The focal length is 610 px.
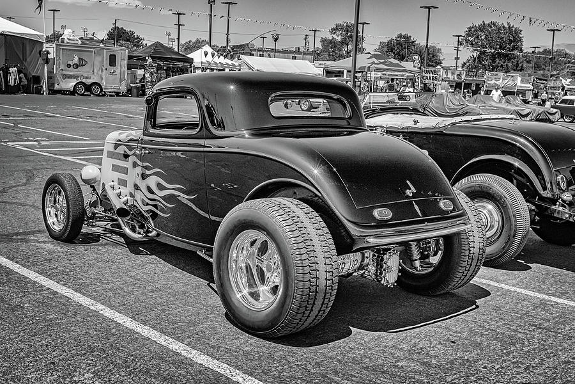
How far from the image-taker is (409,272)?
496 cm

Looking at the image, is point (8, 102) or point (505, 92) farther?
point (505, 92)

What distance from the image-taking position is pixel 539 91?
56.9 metres

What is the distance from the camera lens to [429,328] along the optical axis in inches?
165

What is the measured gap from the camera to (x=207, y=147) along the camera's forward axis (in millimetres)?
4648

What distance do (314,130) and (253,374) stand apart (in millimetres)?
2042

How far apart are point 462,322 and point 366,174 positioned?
1.29 metres

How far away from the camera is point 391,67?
113 feet

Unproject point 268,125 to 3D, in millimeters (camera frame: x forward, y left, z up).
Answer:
(4629, 147, 498)

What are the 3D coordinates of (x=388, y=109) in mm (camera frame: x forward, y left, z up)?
(8406, -1377, 1123)

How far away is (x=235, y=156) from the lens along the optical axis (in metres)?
4.40

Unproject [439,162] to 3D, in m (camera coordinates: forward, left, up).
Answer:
(6.70, -1.65, 0.32)

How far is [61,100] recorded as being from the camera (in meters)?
31.0

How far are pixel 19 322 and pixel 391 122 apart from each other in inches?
198

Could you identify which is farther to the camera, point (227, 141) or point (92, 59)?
point (92, 59)

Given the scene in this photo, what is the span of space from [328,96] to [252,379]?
106 inches

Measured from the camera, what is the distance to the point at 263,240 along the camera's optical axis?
4.04 m

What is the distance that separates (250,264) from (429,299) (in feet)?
5.14

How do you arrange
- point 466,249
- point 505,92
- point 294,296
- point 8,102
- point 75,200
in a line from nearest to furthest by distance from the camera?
point 294,296, point 466,249, point 75,200, point 8,102, point 505,92

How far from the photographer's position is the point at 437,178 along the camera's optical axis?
438cm

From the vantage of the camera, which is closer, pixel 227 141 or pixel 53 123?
pixel 227 141

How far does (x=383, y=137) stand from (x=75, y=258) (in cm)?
291

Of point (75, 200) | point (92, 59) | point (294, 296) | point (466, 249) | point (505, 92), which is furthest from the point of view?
point (505, 92)
